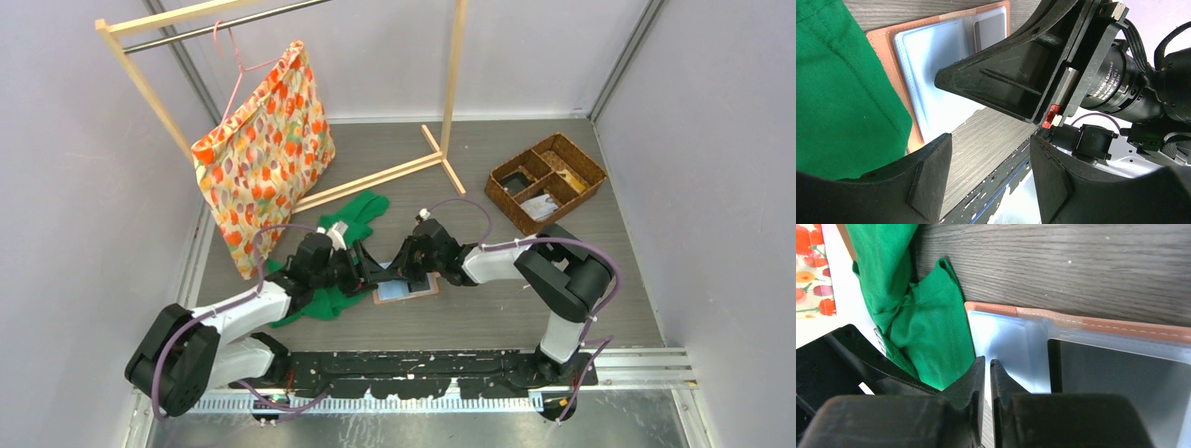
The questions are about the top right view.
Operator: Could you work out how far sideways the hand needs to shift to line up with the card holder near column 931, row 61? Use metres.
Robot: Left: 0.045 m.
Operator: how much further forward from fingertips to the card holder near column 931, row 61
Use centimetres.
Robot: 4.8 cm.
